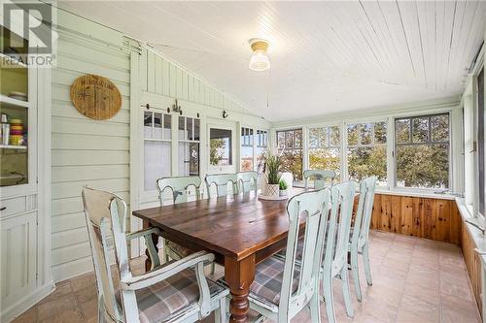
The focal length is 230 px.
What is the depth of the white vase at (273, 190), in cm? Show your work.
Endpoints: (265, 190), (279, 190)
Actual span ≈ 15.3 cm
Apparent span = 279 - 265 = 14 px
Distance = focal length × actual span / apparent span = 230 × 15.3 / 14 = 251.4 cm
